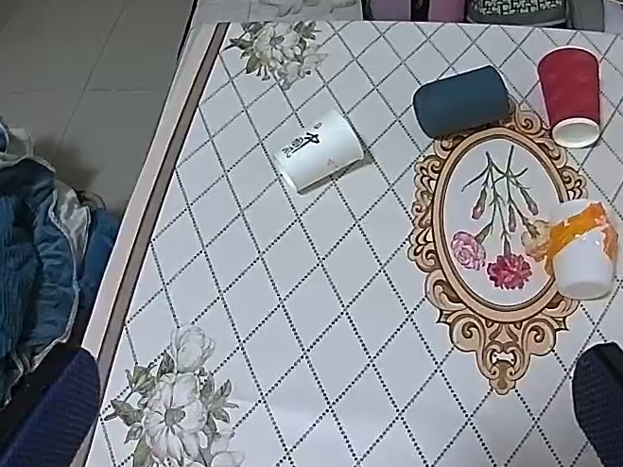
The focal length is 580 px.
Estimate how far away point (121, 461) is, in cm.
50.5
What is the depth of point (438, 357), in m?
0.56
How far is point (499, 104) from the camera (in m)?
0.68
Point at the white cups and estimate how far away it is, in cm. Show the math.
Pixel: (318, 150)
Opposite edges: (283, 175), (355, 132)
Apparent span = √((355 - 283)² + (175 - 132)²) = 84 px
Real span ≈ 9.4 cm
Distance = focal length × real span / apparent span = 580 × 9.4 / 84 = 64.9 cm
